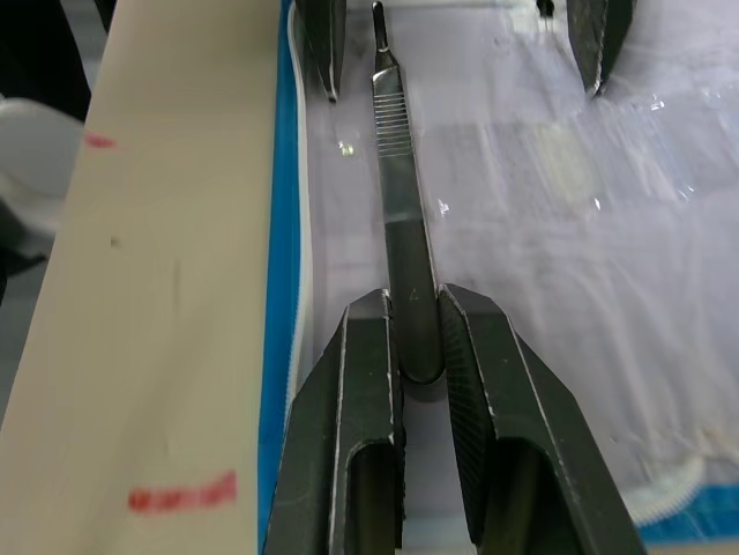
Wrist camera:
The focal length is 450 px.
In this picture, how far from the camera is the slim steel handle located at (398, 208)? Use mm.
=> 108 millimetres.
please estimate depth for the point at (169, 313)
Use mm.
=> 103 millimetres.
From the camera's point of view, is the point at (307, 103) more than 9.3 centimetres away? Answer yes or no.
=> Yes.
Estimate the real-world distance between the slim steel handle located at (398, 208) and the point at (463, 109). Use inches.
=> 1.5 inches.
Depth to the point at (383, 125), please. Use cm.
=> 11.8 centimetres.
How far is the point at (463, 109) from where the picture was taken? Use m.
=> 0.125 metres.
